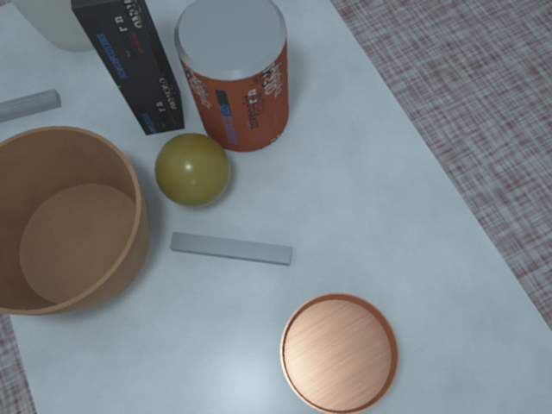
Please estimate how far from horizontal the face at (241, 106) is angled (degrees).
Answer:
Approx. 90 degrees
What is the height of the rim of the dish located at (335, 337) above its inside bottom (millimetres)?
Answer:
Approx. 17 millimetres
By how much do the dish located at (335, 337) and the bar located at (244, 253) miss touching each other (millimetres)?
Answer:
Approx. 33 millimetres
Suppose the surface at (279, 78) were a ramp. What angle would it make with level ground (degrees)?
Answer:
Approx. 90 degrees
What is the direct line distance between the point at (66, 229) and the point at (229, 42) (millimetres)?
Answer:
Approx. 196 millimetres
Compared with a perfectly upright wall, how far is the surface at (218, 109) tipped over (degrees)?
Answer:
Approx. 0 degrees
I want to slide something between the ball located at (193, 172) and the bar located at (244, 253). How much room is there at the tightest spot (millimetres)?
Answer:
Approx. 20 millimetres
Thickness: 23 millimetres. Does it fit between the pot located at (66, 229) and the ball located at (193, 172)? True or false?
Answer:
False
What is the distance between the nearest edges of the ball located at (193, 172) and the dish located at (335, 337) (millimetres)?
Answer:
Approx. 102 millimetres
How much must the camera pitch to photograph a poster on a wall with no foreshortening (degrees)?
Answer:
Approx. 70 degrees
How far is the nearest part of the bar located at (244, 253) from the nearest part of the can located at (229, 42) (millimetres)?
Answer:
Approx. 75 millimetres
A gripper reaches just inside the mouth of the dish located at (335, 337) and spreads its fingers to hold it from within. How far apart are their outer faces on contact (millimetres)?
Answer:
Approx. 77 millimetres
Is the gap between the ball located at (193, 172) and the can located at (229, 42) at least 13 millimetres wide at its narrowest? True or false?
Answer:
False
